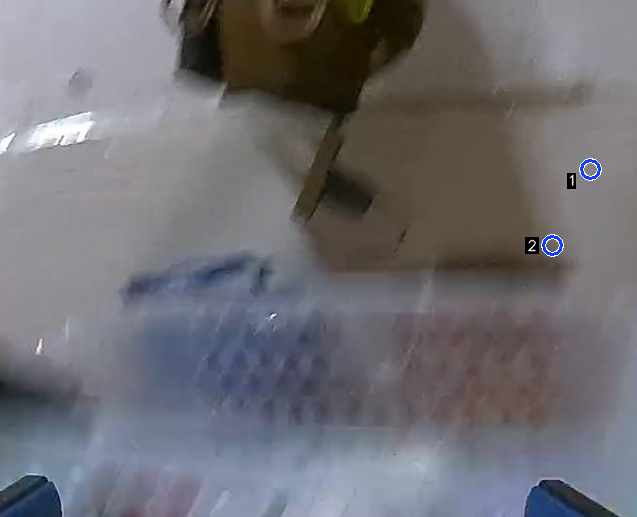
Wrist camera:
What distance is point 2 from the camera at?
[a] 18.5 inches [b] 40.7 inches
[b] 40.7 inches
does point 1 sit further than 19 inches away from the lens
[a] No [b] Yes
[b] Yes
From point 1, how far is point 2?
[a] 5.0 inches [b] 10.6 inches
[a] 5.0 inches
